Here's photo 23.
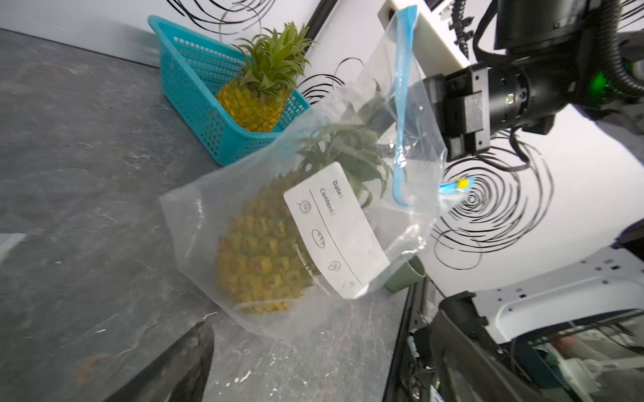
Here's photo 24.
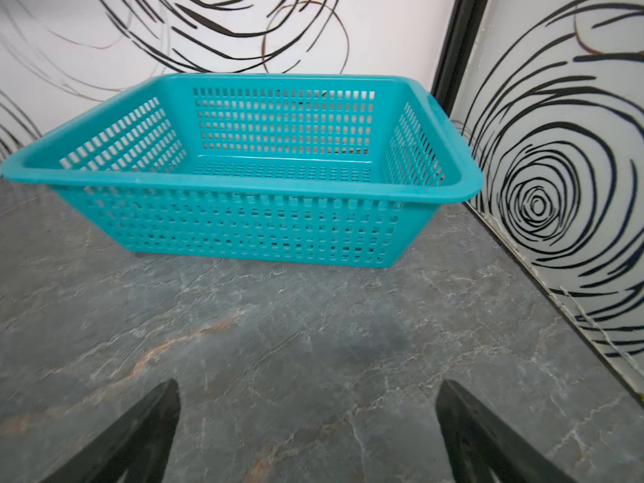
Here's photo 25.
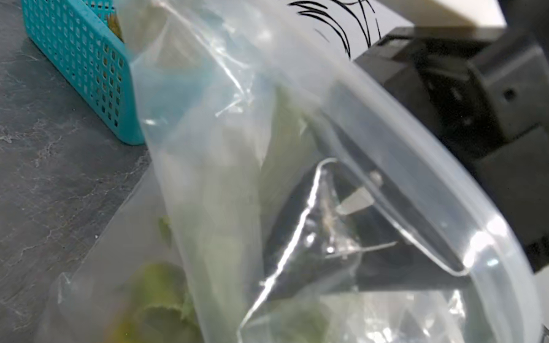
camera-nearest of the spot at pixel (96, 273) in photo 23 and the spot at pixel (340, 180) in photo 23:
spot at pixel (340, 180) in photo 23
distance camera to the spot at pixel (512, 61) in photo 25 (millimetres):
93
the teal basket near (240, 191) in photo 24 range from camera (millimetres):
177
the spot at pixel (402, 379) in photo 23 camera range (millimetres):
380
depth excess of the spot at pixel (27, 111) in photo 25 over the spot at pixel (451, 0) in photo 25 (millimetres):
282
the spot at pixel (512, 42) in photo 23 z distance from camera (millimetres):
197
